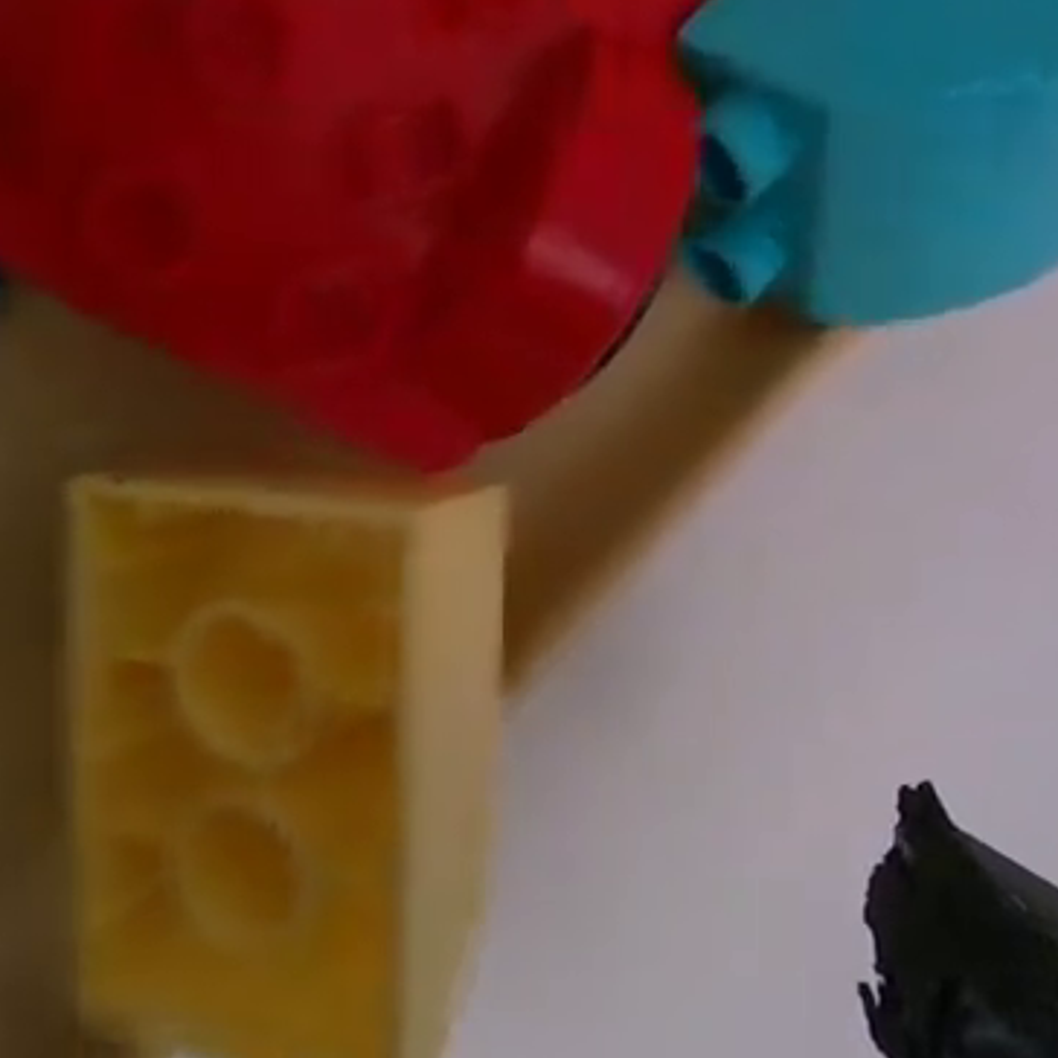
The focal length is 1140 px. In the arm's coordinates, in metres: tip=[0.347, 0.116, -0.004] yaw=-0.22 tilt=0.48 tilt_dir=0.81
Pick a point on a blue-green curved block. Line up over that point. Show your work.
Blue-green curved block: at (1010, 85)
Where the gripper would land: (370, 882)
Error right in the picture: about 0.048 m
Error up in the picture: about 0.065 m
Picture right, in the arm's axes = (cos(yaw), sin(yaw)) = (cos(-0.22), sin(-0.22)) = (0.976, -0.218)
Picture up, in the arm's axes = (-sin(yaw), cos(yaw)) = (0.218, 0.976)
Move = error right * picture right + error up * picture up = 0.048 * (0.976, -0.218) + 0.065 * (0.218, 0.976) = (0.061, 0.053) m
Goal = tip + move = (0.347, 0.116) + (0.061, 0.053) = (0.408, 0.169) m
Distance to move = sqrt(0.061^2 + 0.053^2) = 0.081 m
Lined up before moving (within 0.02 m)? 0.081 >= 0.02, so no
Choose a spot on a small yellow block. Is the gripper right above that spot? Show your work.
Small yellow block: at (257, 792)
Where the gripper would land: (370, 882)
Error right in the picture: about -0.010 m
Error up in the picture: about 0.010 m
Picture right, in the arm's axes = (cos(yaw), sin(yaw)) = (cos(-0.22), sin(-0.22)) = (0.976, -0.218)
Picture up, in the arm's axes = (-sin(yaw), cos(yaw)) = (0.218, 0.976)
Move = error right * picture right + error up * picture up = -0.010 * (0.976, -0.218) + 0.010 * (0.218, 0.976) = (-0.008, 0.012) m
Goal = tip + move = (0.347, 0.116) + (-0.008, 0.012) = (0.339, 0.128) m
Distance to move = sqrt((-0.008)^2 + 0.012^2) = 0.014 m
Lined up (within 0.02 m)? 0.014 < 0.02, so yes
